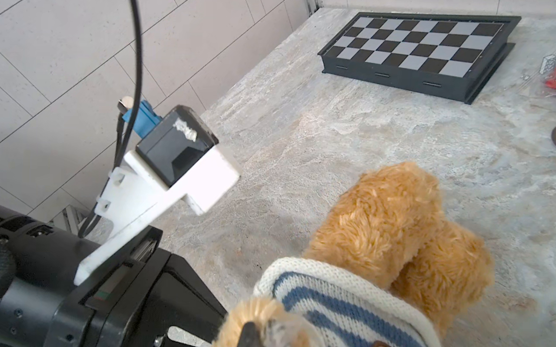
distance camera to the surface at (522, 285) - 26.7cm.
the surface at (499, 216) range from camera - 30.7cm.
nearer the camera, the surface at (136, 176) or the surface at (196, 42) - The surface at (136, 176).
nearest pick (the surface at (367, 169), the surface at (86, 153)) - The surface at (367, 169).
the surface at (168, 262) depth value - 17.7cm.
